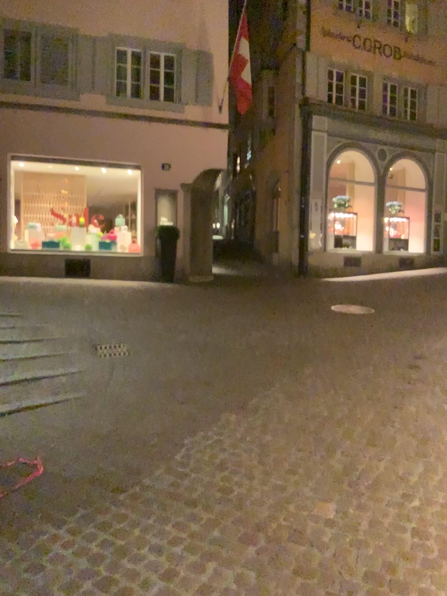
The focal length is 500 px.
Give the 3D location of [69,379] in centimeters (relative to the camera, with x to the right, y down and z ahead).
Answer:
(-145, 83, 474)

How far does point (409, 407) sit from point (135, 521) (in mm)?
2528

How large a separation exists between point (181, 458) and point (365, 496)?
1.19 meters

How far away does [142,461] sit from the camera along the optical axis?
3.28 meters

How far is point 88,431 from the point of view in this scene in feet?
12.2

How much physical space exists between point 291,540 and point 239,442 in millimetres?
1126

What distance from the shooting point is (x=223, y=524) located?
8.58 ft

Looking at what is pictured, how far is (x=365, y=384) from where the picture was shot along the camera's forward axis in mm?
4695

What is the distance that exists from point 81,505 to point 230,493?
839 mm

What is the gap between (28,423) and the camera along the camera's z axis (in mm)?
3787

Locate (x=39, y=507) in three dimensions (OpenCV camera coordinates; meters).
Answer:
(-1.01, 1.19, 2.76)

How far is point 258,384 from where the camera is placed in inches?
187

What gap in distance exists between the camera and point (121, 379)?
478cm

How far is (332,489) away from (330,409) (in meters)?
1.25

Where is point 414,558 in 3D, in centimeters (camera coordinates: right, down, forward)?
(89, 124, 232)

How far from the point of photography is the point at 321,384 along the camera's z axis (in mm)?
4738

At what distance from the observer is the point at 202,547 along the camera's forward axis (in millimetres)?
2438
